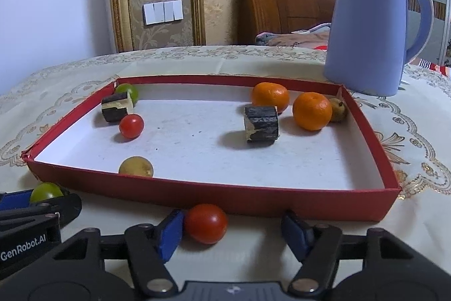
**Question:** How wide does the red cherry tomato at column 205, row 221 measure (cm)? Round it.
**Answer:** That'd be about 3 centimetres.

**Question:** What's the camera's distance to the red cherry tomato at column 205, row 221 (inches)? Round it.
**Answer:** Estimated at 6 inches.

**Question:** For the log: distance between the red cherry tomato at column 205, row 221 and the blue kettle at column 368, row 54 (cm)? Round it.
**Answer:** Around 37 centimetres, point to point.

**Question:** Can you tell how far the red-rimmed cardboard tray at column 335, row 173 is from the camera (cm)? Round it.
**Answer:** It's roughly 21 centimetres from the lens.

